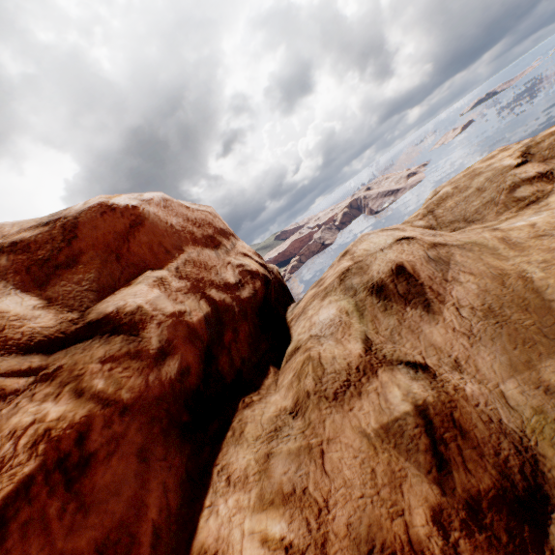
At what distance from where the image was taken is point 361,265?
5344 millimetres

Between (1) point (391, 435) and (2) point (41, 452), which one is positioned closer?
(2) point (41, 452)

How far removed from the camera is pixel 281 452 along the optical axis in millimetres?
2813

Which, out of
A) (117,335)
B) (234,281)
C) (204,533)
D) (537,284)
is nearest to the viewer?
(204,533)

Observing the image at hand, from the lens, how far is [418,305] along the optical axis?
13.6ft

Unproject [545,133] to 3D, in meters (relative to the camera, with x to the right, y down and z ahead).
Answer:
(5.40, -2.89, 6.14)

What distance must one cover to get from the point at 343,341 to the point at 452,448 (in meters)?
1.62

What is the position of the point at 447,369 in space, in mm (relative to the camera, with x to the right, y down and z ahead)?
(1888, 1028, 3439)

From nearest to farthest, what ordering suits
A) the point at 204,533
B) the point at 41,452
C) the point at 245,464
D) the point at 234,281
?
the point at 41,452, the point at 204,533, the point at 245,464, the point at 234,281

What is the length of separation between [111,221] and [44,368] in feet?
7.59

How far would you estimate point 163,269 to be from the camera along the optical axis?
430 cm

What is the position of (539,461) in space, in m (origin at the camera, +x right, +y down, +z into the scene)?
(2.22, 1.57, 2.63)

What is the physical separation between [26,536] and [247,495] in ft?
4.76

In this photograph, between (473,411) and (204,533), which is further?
(473,411)

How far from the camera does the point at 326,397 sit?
3230 millimetres

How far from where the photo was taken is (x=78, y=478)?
2248mm

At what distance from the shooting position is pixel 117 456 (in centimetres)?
241

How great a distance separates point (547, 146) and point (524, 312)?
4432 millimetres

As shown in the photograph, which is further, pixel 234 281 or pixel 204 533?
pixel 234 281

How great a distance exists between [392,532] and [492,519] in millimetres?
794

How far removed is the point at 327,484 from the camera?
2.57 meters

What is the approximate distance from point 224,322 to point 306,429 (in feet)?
5.65

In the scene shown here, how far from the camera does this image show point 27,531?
1970 mm
